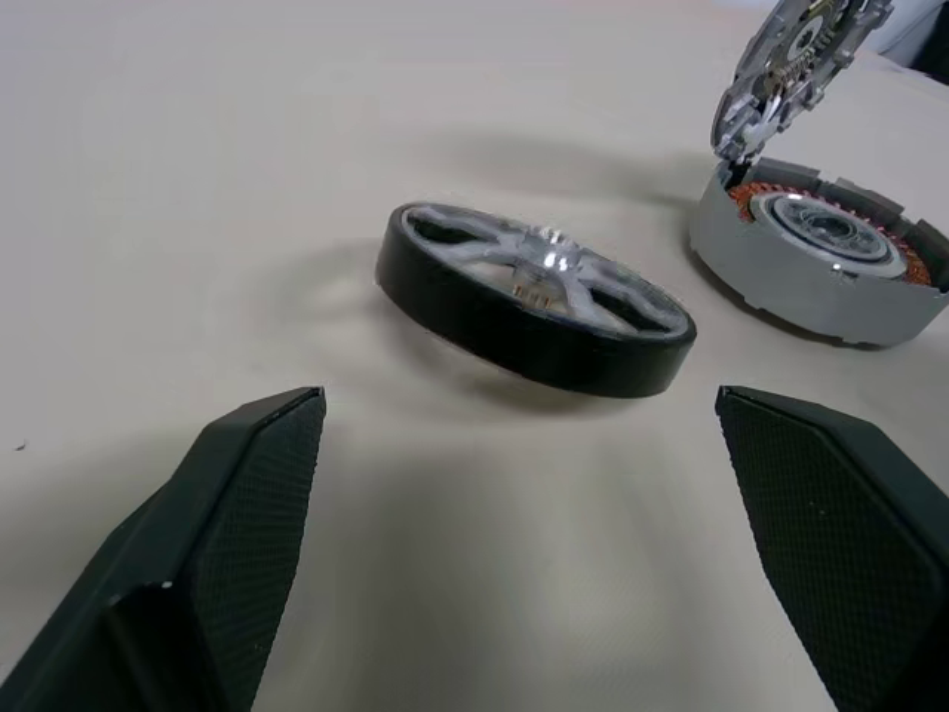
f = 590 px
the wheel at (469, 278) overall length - 7.7 cm
